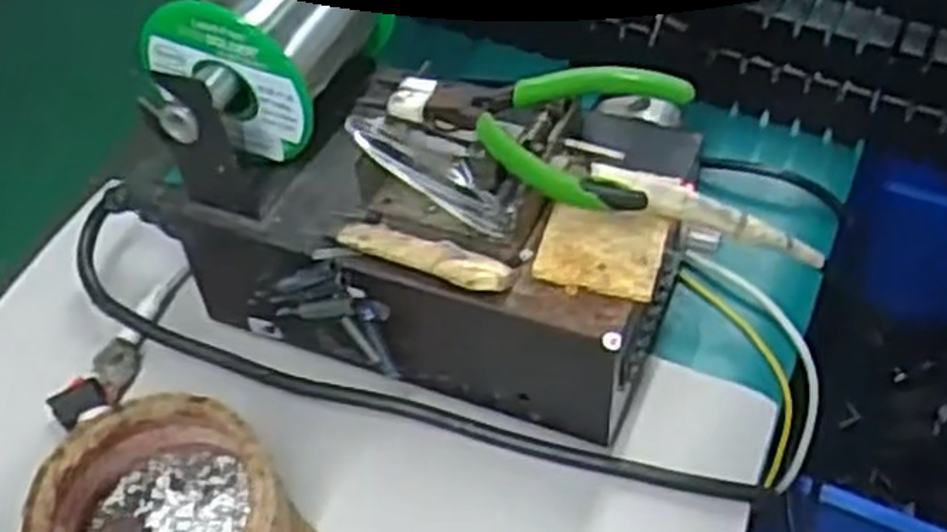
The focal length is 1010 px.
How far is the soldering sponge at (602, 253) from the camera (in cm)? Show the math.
Edges: (540, 240), (662, 261)
Actual size across the line of sight ≈ 4.3 cm
Size in pixels = √((662 - 540)² + (261 - 240)²) = 124 px
Depth = focal length · actual size / size in pixels = 1010 · 4.3 / 124 = 35.0 cm
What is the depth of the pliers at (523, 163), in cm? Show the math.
Edges: (389, 100), (693, 100)
Actual size across the line of sight ≈ 10.6 cm
Size in pixels = 693 - 389 = 304 px
Depth = focal length · actual size / size in pixels = 1010 · 10.6 / 304 = 35.2 cm
